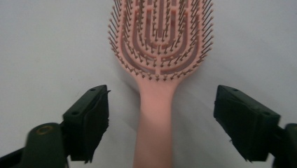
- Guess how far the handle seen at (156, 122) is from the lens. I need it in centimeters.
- 9.6 centimeters.
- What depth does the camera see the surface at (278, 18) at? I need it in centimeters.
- 12.6 centimeters.
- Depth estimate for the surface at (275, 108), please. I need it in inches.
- 4.6 inches.
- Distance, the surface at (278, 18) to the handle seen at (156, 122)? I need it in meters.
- 0.133 meters.
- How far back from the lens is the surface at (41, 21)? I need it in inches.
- 5.3 inches.
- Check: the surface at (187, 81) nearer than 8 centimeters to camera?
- No.
